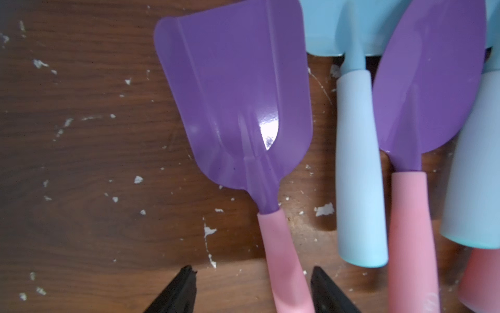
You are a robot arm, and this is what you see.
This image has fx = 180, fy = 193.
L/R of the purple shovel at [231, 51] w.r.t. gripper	left
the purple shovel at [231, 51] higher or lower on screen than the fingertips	higher
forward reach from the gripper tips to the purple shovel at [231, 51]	5.5 cm
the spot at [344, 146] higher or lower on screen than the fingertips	higher
